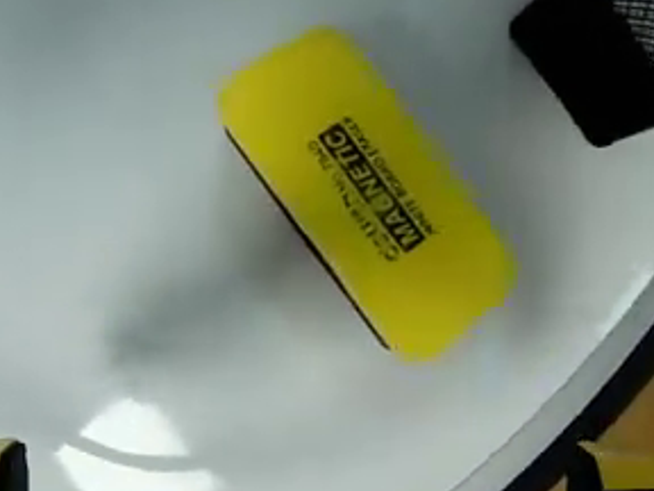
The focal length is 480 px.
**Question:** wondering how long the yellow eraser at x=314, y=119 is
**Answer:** 10.8 centimetres

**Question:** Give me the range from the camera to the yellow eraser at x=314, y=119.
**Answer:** 14.5 centimetres

